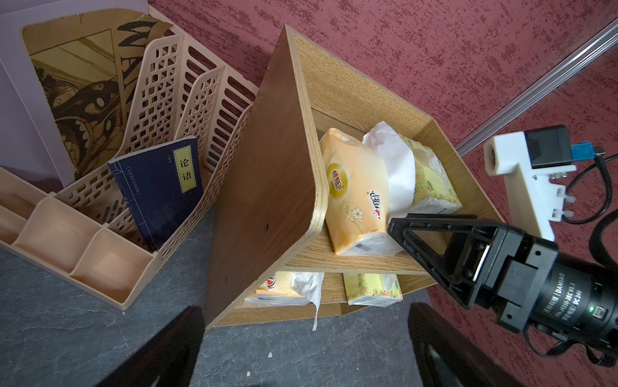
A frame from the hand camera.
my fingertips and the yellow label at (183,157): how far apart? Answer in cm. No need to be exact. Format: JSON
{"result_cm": 39}

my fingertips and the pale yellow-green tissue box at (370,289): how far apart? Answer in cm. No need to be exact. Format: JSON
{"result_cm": 29}

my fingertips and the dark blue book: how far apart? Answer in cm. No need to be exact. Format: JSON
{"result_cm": 38}

